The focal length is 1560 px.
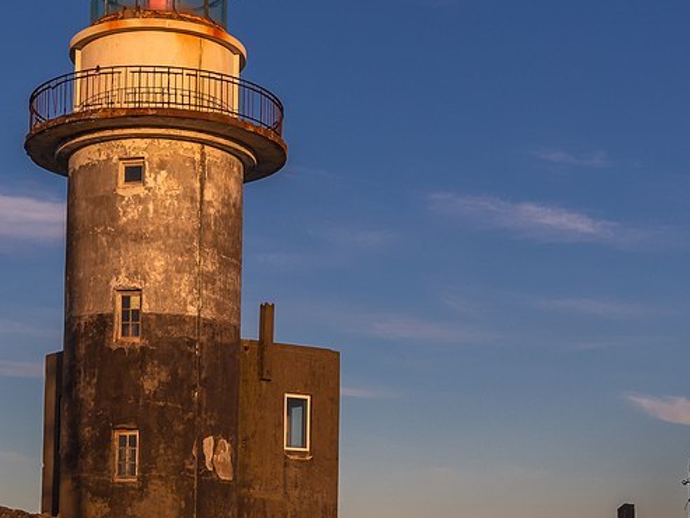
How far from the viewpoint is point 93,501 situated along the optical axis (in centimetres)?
3060

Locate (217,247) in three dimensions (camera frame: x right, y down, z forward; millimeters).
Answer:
(-2626, -245, 31960)

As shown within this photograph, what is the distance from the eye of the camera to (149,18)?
31.6 metres

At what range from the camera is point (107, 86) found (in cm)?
3170

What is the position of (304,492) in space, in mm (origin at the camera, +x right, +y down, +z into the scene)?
(-907, 5191, 34532)

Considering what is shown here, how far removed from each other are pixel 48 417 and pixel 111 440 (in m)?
3.53

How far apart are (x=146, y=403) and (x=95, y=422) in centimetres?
108

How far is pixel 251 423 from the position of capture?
34015mm

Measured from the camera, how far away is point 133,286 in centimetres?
3114

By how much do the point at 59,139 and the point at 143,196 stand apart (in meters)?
2.41

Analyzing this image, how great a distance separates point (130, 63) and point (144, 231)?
3.45m

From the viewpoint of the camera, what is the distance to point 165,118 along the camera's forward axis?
31.0 m

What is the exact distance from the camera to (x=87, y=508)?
30.6 metres

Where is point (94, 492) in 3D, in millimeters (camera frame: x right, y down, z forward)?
(-4986, 4637, 30611)

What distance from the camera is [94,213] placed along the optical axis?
31.7 metres

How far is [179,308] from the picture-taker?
3120 cm

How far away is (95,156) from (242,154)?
3119mm

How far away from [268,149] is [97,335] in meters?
5.35
